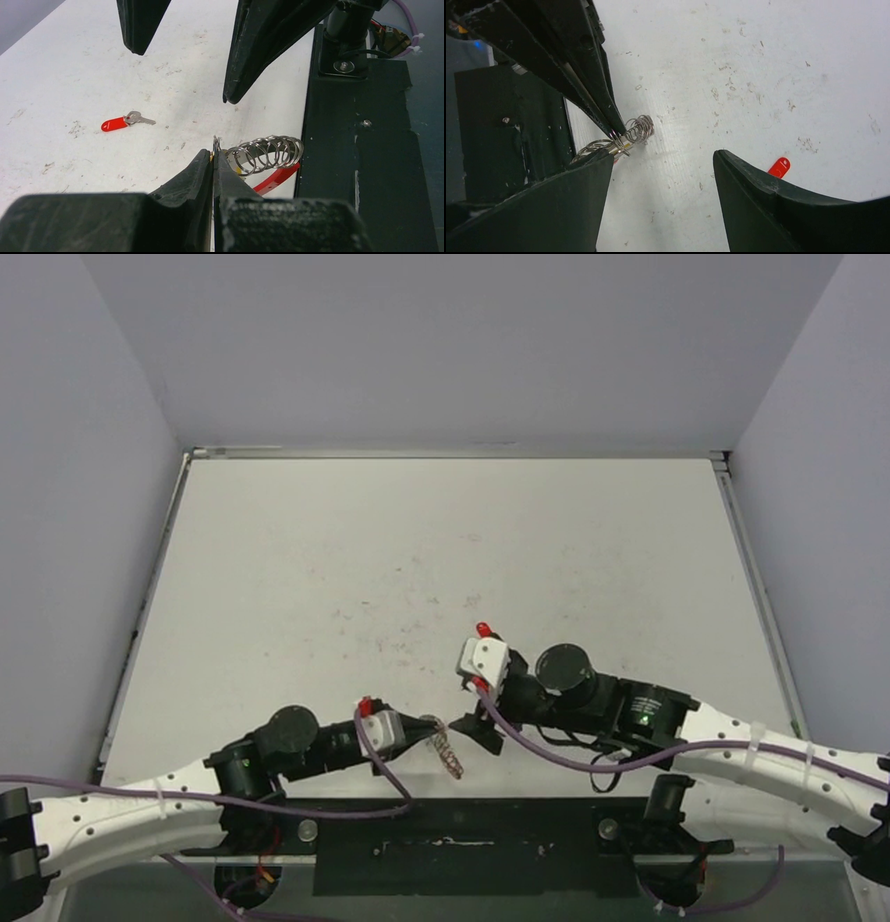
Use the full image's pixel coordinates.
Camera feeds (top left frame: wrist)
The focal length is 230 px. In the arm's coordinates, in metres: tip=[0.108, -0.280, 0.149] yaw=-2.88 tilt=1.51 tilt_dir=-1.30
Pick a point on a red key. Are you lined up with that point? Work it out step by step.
Red key: at (128, 120)
Spot straight below the gripper: (232, 213)
Error right in the image ≈ -0.163 m
Error up in the image ≈ 0.147 m
Image right, in the arm's axes = (cos(yaw), sin(yaw)) = (cos(-2.88), sin(-2.88)) = (-0.966, -0.259)
Image up, in the arm's axes = (-sin(yaw), cos(yaw)) = (0.259, -0.966)
Move = error right × image right + error up × image up = -0.163 × (-0.966, -0.259) + 0.147 × (0.259, -0.966) = (0.196, -0.100) m
Target = tip + move = (0.108, -0.280) + (0.196, -0.100) = (0.304, -0.380) m
Distance to move = √(0.196² + (-0.100)²) = 0.220 m
Lined up (within 0.02 m)? 0.220 ≥ 0.02, so no
